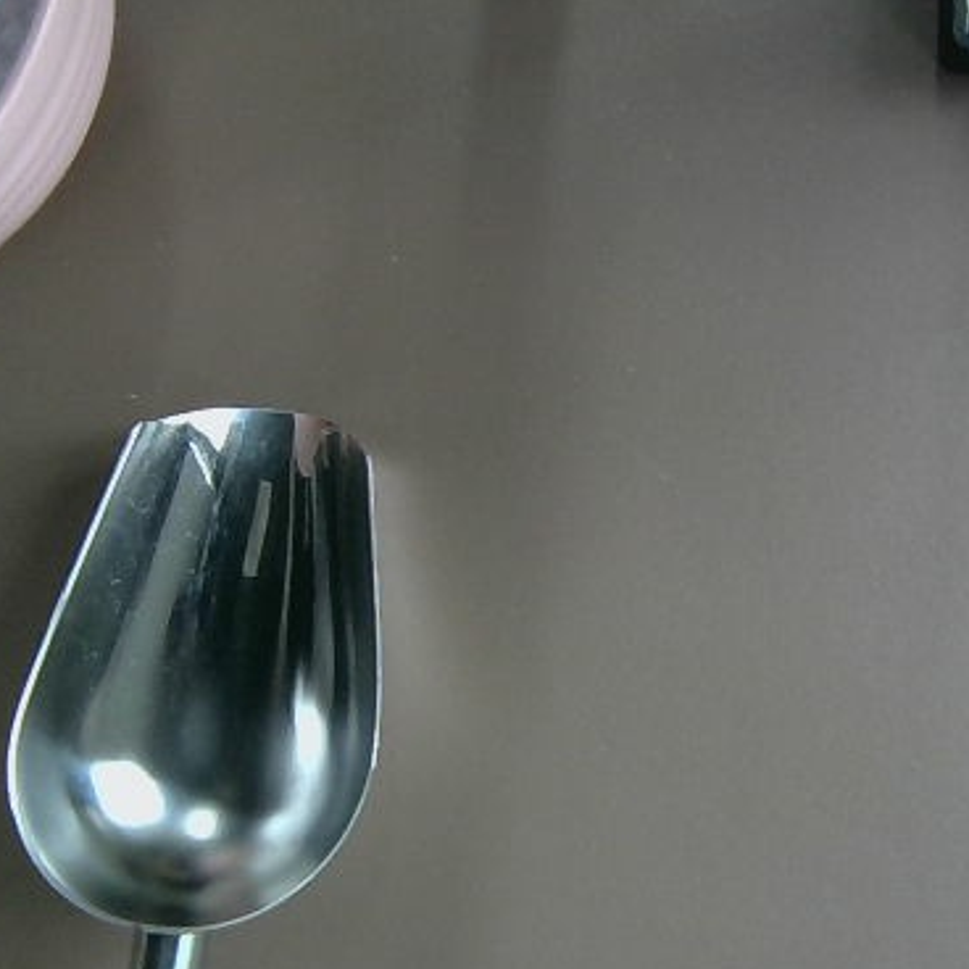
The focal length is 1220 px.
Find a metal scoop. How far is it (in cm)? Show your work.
Location: (204, 701)
Edges: (13, 719), (337, 844)
Apparent size = sqrt((337 - 13)^2 + (844 - 719)^2) = 347 px
Physical size: about 9.6 cm
Distance from the camera = focal length * physical size / apparent size = 1220 * 9.6 / 347 = 33.8 cm
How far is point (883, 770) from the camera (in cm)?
36.9
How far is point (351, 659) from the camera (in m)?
0.348
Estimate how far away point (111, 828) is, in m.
0.338
